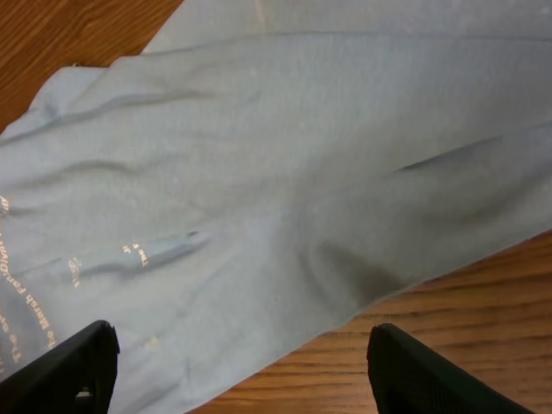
Q: What's the z-distance of the point at <361, 205> from the camera?
a: 186 mm
b: 44 mm
c: 21 mm
d: 90 mm
A: a
Q: Give the range difference of the point at <97, 201> relative to the point at <89, 380>.
a: 292 mm
b: 164 mm
c: 520 mm
A: b
Q: Tell me how far into the scene the point at <508, 315> sits, measured from the camera.
a: 45 mm
b: 176 mm
c: 89 mm
d: 346 mm
A: b
Q: The point at <89, 380> from the point at <470, 232>, distance?
a: 100 mm
b: 161 mm
c: 62 mm
d: 38 mm
A: b
Q: Calculate the distance from the point at <508, 315> to the point at <97, 201>.
a: 239 mm
b: 1480 mm
c: 438 mm
d: 806 mm
A: a
Q: Distance of the point at <470, 232> from the lens?
a: 269 mm
b: 173 mm
A: b
